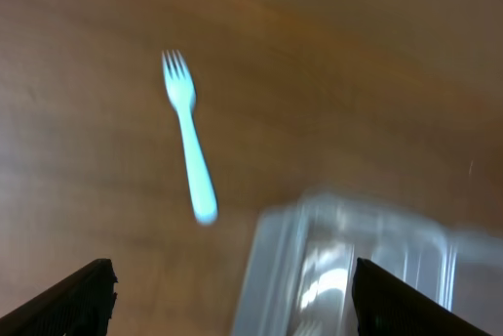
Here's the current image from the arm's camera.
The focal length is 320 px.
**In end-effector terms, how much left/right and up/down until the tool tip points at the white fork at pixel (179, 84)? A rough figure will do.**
5 cm left, 1 cm up

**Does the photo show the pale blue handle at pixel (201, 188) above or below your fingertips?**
above

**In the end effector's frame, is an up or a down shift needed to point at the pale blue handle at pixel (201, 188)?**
down

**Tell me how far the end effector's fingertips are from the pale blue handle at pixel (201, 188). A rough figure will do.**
20 cm

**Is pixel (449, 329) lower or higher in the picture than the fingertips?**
lower

